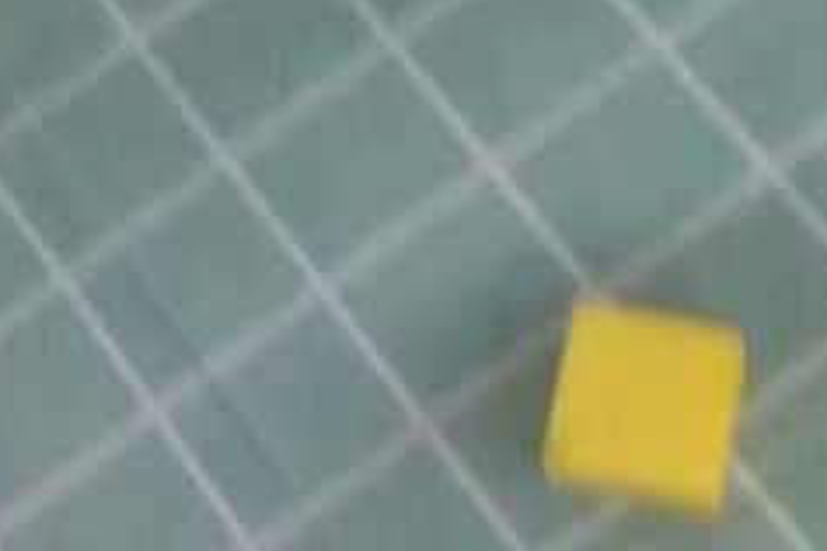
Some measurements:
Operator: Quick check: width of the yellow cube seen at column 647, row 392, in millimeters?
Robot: 36 mm wide.
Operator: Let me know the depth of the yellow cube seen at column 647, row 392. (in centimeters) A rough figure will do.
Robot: Depth: 43 cm.
